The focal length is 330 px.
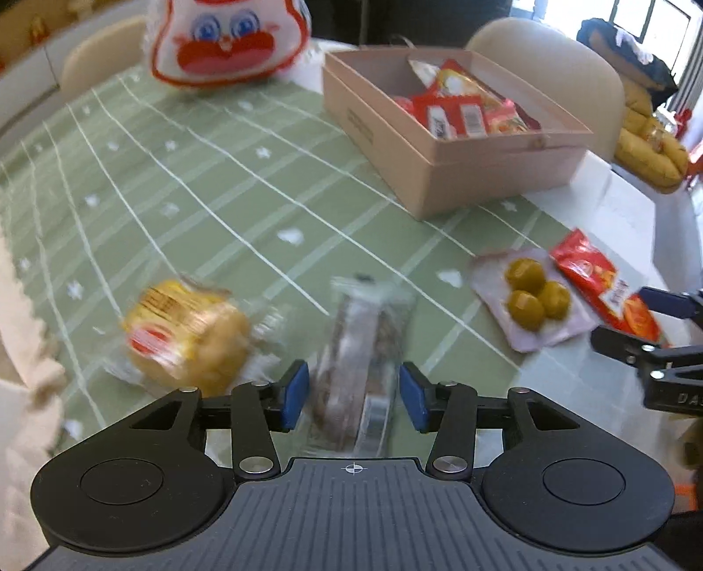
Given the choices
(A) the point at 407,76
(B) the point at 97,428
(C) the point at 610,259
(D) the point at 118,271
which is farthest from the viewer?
(A) the point at 407,76

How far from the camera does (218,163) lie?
0.261 metres

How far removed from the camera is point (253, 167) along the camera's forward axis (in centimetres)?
25.7

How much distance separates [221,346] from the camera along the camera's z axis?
14.3 cm

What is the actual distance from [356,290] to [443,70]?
235mm

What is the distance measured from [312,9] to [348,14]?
0.244m

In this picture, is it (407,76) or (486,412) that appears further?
(407,76)

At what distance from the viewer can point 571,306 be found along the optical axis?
19.7 cm

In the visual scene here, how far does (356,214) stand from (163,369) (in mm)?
161

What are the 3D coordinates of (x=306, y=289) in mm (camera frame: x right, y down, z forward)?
(-27, -1, 195)

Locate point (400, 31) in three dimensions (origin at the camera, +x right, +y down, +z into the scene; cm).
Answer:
(31.5, -169.5, 164.5)

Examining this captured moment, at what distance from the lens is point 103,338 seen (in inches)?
6.62

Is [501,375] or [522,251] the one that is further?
[522,251]

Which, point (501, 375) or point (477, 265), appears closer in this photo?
point (501, 375)

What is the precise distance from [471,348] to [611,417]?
11.7 centimetres

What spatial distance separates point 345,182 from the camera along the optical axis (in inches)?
9.79

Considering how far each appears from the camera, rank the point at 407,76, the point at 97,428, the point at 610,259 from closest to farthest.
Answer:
the point at 97,428 < the point at 610,259 < the point at 407,76

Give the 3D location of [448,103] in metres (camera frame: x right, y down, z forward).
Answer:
(0.080, -0.155, 0.234)

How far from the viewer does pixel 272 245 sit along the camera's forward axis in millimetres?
212

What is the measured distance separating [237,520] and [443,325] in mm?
162

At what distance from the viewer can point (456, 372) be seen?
172mm

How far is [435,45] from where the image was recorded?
5.148 ft

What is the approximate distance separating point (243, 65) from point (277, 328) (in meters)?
0.344
